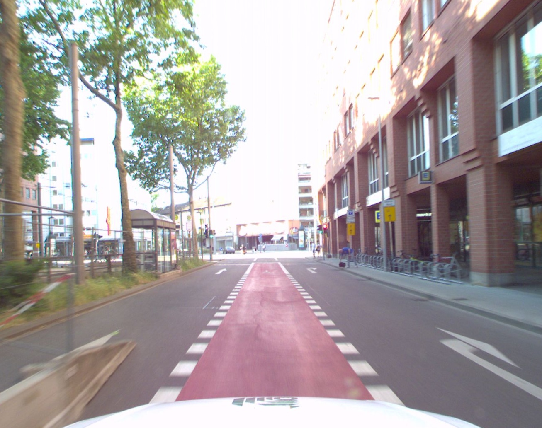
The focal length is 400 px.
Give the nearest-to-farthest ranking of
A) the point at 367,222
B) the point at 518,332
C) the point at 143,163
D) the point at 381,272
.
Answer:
the point at 518,332 < the point at 381,272 < the point at 367,222 < the point at 143,163

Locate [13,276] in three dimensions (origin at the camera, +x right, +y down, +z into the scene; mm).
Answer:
(-5273, 1278, 7996)

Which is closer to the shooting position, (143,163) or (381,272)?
(381,272)

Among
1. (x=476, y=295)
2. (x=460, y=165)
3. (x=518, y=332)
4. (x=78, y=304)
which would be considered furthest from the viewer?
(x=460, y=165)

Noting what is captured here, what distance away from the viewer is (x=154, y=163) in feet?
128

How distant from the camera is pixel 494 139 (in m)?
12.3

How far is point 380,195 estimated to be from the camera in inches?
926

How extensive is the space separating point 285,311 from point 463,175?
30.1 ft

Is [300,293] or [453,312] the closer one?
[453,312]

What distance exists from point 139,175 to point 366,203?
1976cm

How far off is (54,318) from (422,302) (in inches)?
341

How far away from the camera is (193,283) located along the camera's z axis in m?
15.8

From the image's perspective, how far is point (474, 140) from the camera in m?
12.6

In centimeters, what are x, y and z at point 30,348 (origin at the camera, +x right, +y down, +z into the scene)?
(-361, 200, 580)

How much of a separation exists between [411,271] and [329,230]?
2391cm

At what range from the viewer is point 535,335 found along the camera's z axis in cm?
659

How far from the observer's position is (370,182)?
2746cm

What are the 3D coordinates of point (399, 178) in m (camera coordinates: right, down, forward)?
(6.23, -1.65, 19.92)

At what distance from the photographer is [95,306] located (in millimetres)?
9912

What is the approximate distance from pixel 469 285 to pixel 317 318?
22.8ft

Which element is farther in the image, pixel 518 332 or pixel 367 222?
pixel 367 222

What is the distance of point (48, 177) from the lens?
79081 mm

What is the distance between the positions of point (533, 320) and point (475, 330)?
3.87ft
